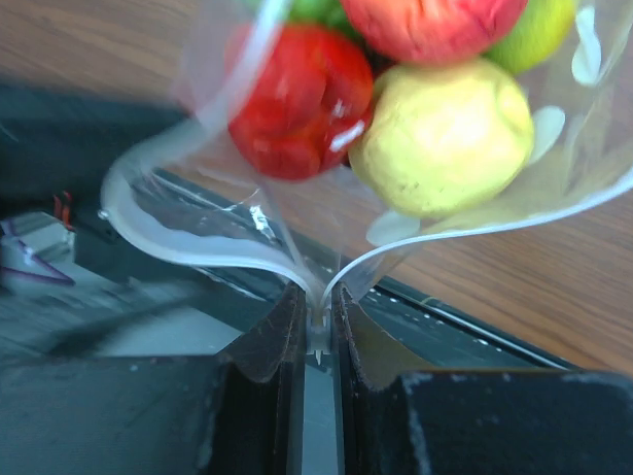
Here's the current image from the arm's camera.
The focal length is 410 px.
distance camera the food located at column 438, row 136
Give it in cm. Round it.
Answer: The food located at column 438, row 136 sits about 16cm away.
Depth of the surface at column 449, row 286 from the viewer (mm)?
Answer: 359mm or so.
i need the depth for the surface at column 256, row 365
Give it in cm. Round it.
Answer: I'd say 7cm.
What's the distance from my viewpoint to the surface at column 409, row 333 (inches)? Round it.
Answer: It's roughly 15in from the lens.
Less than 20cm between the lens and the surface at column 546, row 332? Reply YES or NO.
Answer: NO.
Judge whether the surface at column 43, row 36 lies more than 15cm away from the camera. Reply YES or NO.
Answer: YES.
